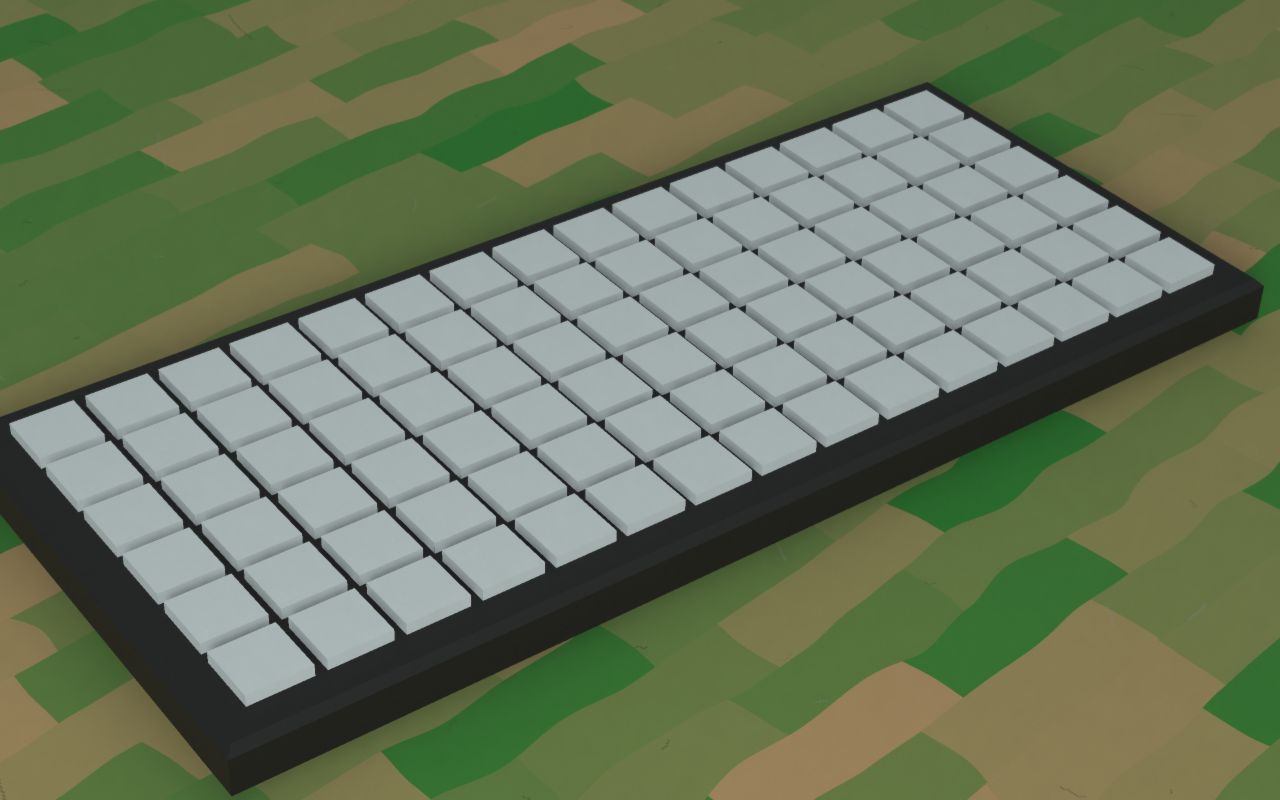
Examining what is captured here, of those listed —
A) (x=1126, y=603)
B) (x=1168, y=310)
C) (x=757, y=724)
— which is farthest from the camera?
(x=1168, y=310)

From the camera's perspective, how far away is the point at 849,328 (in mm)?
599

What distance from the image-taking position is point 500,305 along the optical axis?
0.603 m

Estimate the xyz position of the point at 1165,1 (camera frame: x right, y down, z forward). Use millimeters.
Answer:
(169, -128, 784)

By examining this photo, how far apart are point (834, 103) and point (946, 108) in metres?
0.046

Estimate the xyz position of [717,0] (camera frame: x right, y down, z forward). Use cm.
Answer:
(2.5, -12.8, 77.7)

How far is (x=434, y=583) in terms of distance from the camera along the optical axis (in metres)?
0.518

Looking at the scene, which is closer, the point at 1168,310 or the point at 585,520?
the point at 585,520

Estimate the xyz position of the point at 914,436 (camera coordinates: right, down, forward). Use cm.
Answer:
(6.4, 0.9, 57.0)

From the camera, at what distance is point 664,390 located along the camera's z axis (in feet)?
1.900

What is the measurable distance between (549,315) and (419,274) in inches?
1.48

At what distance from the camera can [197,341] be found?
61.7 cm

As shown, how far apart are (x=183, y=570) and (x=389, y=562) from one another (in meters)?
0.044

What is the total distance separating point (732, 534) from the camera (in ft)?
1.783

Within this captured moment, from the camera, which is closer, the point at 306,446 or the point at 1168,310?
the point at 306,446

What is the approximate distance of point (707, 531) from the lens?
540mm

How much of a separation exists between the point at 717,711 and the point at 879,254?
0.160 metres

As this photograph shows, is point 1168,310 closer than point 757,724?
No

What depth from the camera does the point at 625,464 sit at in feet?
1.818

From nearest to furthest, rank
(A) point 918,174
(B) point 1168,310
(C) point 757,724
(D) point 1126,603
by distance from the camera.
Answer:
(C) point 757,724 < (D) point 1126,603 < (B) point 1168,310 < (A) point 918,174

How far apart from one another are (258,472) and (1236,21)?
38.2 cm

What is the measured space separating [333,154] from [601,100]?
0.084 meters

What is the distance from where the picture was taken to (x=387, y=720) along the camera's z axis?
504 mm
